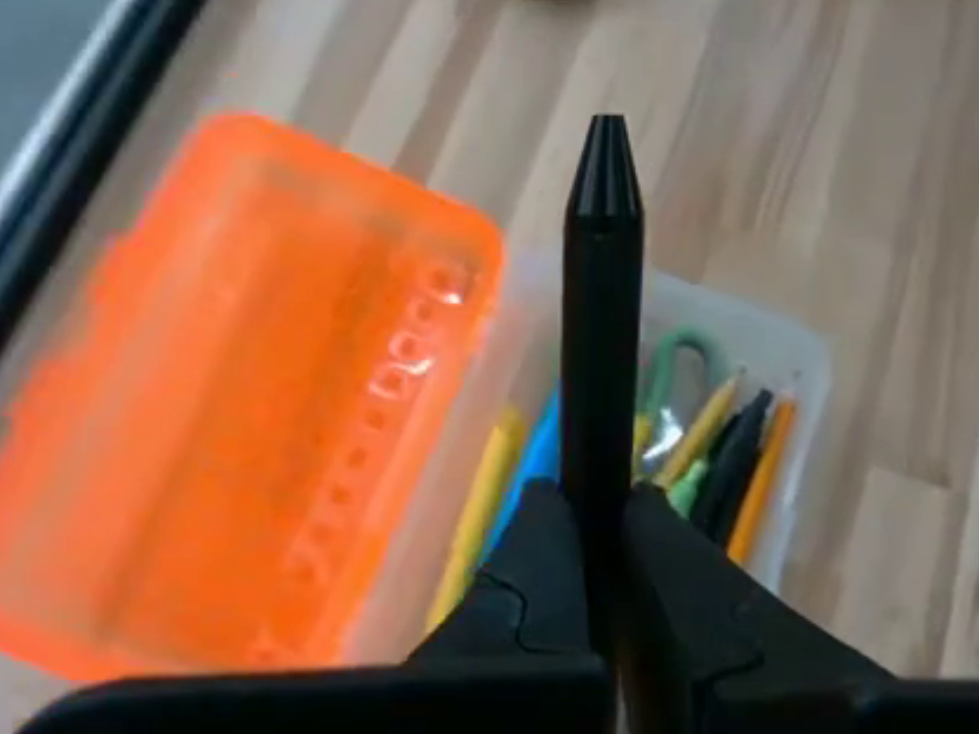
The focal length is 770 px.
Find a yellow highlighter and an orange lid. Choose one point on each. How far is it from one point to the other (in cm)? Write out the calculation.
Yellow highlighter: at (504, 443), depth ≈ 30.4 cm
Orange lid: at (196, 485), depth ≈ 30.0 cm
Offset across the image ≈ 12.3 cm
Depth offset = 30.4 − 30.0 = 0.4 cm
Straight-line distance = √(offset across the image² + depth offset²) = √(12.3² + 0.4²) = 12.3 cm
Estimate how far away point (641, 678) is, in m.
0.08
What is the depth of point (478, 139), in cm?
36.0
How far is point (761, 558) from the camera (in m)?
0.31
